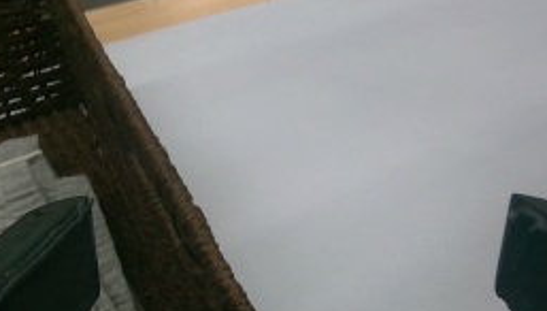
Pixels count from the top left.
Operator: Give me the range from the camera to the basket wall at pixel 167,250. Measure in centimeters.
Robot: I'd estimate 21.9 centimeters.
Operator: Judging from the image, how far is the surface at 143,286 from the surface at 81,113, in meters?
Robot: Looks like 0.160 meters.
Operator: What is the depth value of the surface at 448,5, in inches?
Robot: Around 19.8 inches.
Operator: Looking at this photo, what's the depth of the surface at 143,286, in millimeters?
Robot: It's about 260 millimeters away.
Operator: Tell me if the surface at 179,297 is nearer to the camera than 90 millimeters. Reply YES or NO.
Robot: NO
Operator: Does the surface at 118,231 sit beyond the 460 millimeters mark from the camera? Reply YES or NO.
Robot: NO
